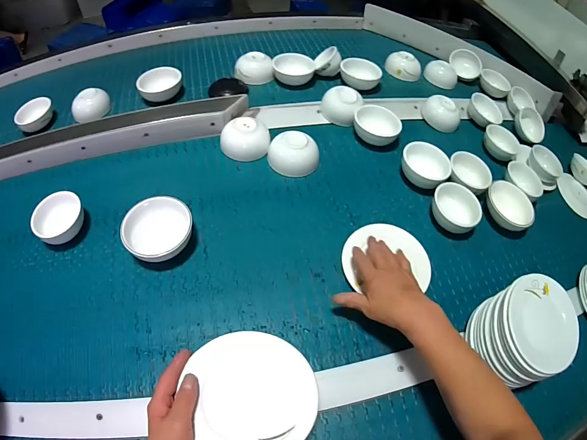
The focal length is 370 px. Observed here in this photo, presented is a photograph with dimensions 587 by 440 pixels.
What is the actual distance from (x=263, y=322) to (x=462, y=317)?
330mm

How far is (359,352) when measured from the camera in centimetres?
50.7

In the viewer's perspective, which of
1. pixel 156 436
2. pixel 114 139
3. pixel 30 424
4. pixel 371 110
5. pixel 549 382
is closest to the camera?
pixel 156 436

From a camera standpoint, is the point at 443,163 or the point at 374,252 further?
the point at 443,163

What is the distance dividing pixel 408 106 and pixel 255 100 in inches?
14.62

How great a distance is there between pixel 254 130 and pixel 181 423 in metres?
0.530

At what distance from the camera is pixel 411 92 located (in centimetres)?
88.7

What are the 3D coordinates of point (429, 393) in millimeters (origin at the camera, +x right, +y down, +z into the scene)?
(210, 250, 476)

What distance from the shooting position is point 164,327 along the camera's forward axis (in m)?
0.495

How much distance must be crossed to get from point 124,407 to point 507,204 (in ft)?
2.456

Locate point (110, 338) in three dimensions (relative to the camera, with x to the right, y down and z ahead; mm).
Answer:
(-268, 174, 475)

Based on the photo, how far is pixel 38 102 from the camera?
0.681 m

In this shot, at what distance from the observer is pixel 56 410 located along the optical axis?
1.291ft

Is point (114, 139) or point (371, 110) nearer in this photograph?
point (114, 139)

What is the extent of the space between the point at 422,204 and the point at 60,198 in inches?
26.39

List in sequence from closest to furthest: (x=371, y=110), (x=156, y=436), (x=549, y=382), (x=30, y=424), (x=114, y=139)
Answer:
(x=156, y=436)
(x=30, y=424)
(x=549, y=382)
(x=114, y=139)
(x=371, y=110)

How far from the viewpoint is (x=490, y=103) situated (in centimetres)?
86.1

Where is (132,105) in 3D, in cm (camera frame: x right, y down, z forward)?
(-37.1, -27.9, 77.9)

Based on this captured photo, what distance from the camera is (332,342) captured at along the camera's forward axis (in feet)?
1.673

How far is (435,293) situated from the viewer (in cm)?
57.4

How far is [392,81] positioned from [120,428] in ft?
3.141

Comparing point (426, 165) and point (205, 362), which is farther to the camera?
point (426, 165)

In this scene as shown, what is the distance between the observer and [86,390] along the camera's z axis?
422 millimetres
